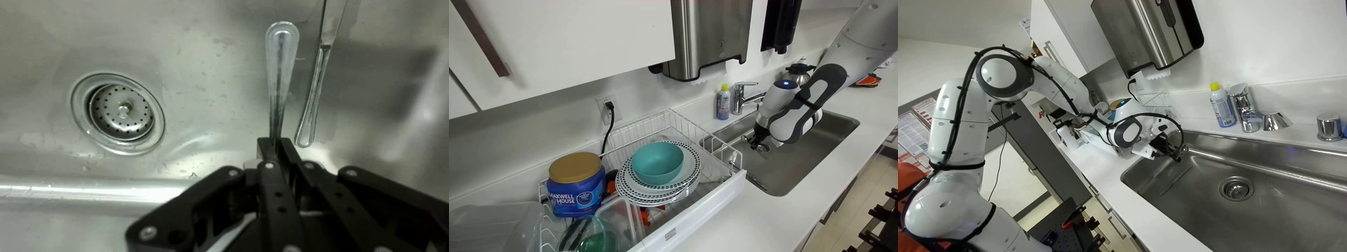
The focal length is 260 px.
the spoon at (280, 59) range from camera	14.6 cm
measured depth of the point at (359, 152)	32.2 cm
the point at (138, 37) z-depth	26.0 cm
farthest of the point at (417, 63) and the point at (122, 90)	the point at (122, 90)
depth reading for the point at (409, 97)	27.5 cm
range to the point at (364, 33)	24.2 cm
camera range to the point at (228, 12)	24.0 cm
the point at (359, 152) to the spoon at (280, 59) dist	23.3 cm
